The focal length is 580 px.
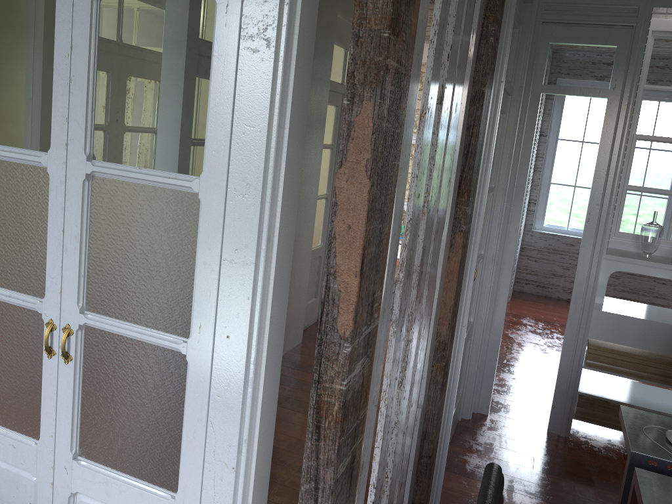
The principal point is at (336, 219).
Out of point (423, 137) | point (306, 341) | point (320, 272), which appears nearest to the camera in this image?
point (423, 137)

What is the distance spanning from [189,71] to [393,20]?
660 millimetres

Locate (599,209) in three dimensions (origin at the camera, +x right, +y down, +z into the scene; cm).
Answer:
(160, -6, 352)

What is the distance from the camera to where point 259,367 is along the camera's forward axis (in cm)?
147

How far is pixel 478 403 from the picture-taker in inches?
154

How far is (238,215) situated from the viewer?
4.63ft

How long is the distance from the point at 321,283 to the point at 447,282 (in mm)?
3164

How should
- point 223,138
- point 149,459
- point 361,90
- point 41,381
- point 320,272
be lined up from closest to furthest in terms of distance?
point 361,90
point 223,138
point 149,459
point 41,381
point 320,272

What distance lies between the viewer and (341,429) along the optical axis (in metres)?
1.08

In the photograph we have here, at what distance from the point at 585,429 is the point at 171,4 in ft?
12.2

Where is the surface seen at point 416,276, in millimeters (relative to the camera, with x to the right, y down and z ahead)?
(242, 172, 1751)

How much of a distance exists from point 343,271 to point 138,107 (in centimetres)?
81

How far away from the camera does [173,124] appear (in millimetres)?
1482

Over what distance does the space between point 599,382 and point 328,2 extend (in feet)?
10.7

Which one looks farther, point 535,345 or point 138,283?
point 535,345

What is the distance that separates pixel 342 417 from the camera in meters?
1.08

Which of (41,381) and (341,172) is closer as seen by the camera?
(341,172)

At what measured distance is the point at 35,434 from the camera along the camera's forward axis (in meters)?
1.78

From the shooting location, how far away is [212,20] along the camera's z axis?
55.5 inches

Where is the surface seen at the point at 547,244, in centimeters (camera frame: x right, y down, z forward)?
(263, 31, 723)

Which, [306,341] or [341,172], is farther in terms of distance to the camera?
[306,341]

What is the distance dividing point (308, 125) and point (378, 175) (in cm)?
329

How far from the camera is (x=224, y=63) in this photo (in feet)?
4.57
